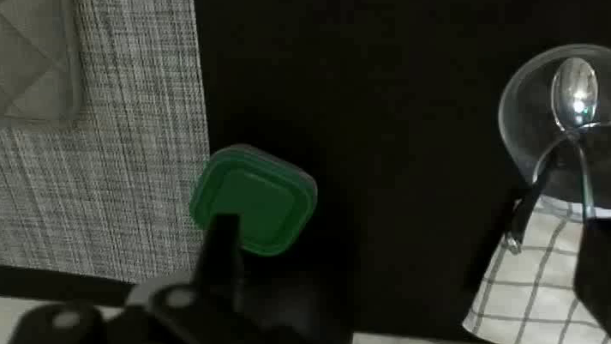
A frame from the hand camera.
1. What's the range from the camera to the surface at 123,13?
Somewhere near 45 cm.
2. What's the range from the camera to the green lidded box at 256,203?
Somewhere near 49 cm.
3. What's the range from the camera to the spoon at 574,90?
Somewhere near 41 cm.
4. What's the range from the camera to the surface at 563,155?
Somewhere near 41 cm.
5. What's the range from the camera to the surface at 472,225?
Somewhere near 52 cm.
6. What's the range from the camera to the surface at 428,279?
Somewhere near 56 cm.
